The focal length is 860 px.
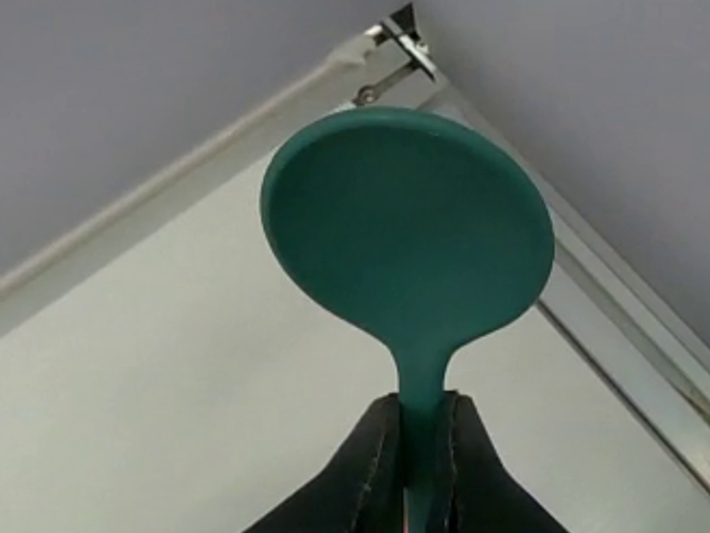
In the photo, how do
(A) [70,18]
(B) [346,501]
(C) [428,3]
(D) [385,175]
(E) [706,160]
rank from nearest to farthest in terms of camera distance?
1. (B) [346,501]
2. (D) [385,175]
3. (E) [706,160]
4. (A) [70,18]
5. (C) [428,3]

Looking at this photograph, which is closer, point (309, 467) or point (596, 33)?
point (596, 33)

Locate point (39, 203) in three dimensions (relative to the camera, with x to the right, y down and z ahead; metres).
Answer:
(-0.163, -0.032, 0.469)

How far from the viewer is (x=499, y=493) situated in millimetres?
97

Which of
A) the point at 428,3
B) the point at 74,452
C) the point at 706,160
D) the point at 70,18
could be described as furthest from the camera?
the point at 428,3

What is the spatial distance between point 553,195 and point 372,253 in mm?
364

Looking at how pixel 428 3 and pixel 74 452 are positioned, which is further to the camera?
pixel 428 3

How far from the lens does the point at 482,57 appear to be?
0.473 m

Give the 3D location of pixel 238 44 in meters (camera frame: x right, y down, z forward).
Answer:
(-0.060, -0.117, 0.468)

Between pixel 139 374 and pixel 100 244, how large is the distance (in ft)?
0.272

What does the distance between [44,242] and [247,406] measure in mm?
156

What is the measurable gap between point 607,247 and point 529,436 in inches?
4.74

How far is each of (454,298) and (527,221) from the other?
17 mm

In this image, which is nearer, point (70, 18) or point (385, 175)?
point (385, 175)

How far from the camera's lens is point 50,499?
42.5 cm

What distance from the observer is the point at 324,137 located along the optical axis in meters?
0.115

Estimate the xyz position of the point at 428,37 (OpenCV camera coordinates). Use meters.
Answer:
(0.045, -0.138, 0.520)

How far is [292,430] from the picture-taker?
0.417m

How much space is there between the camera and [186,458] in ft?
1.382

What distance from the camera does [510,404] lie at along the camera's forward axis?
402 millimetres

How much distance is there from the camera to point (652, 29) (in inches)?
12.37

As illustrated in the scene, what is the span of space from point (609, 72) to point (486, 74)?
126 millimetres

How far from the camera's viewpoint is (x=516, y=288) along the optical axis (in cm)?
12.9
